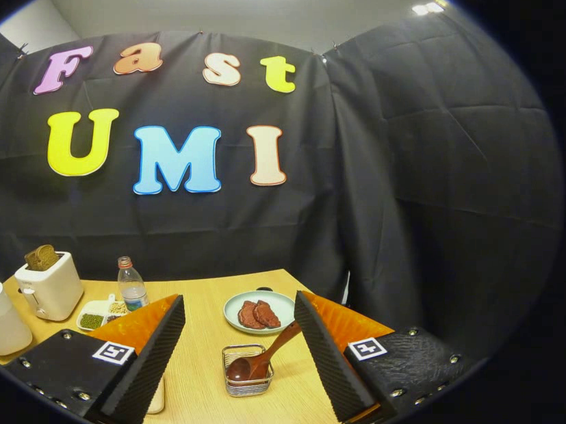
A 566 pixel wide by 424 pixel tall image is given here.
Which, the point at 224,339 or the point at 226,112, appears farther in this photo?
the point at 226,112

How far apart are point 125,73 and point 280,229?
1080 mm

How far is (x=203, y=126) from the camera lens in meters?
0.791

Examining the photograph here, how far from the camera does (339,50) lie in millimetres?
966

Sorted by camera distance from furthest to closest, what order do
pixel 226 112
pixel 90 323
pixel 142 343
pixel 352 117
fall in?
pixel 352 117, pixel 226 112, pixel 90 323, pixel 142 343

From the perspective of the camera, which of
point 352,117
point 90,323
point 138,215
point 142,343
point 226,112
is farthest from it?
point 352,117

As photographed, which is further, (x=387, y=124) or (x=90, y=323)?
(x=387, y=124)

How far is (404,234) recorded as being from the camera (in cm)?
81.9

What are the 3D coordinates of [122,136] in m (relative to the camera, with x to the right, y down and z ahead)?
(-0.613, -0.340, 0.632)

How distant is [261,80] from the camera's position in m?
0.893

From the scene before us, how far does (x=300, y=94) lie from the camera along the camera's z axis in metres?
0.984

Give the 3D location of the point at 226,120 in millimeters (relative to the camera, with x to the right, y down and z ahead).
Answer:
(-227, -447, 832)

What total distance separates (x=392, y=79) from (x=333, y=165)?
61.1cm

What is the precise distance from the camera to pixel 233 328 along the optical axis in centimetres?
47.1

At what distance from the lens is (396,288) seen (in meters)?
0.816

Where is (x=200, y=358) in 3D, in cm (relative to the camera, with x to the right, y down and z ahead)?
(-15.0, 36.0, 34.3)

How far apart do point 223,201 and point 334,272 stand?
0.636 meters

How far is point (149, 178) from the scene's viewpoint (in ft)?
2.335

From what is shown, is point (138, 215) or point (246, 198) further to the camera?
point (246, 198)

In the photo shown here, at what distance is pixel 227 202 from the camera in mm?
865

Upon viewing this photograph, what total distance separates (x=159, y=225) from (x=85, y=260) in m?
0.395

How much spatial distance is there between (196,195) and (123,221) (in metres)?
0.325

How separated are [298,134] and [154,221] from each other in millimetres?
780
